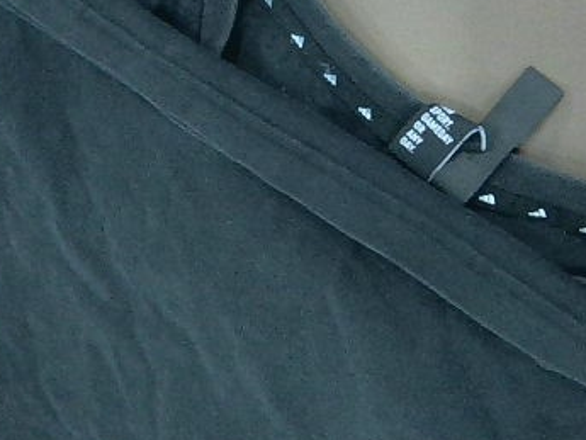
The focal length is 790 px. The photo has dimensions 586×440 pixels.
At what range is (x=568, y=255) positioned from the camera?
0.967ft

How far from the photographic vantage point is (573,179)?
0.284 metres

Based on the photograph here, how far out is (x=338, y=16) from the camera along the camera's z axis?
0.307 metres

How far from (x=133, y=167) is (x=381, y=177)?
0.125 meters

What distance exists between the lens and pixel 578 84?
27.5 cm

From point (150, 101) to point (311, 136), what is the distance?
7.7 centimetres

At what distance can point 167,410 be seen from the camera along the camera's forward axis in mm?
409

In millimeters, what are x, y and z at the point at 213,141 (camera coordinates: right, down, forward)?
(-34, -33, 334)

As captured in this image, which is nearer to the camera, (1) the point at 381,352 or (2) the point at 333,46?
(2) the point at 333,46

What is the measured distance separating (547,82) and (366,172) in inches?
3.01

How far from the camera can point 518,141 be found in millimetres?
287

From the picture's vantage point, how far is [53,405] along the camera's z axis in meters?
0.447

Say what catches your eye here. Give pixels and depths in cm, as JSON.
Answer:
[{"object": "shirt", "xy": [184, 345], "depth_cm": 39.0}]

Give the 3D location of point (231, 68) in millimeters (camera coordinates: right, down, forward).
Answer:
(-25, -63, 325)

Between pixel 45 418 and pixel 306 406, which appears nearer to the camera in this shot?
pixel 306 406

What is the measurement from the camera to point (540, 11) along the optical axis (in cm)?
27.4

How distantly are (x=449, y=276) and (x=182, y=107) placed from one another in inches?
5.20

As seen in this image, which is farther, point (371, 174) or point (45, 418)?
point (45, 418)
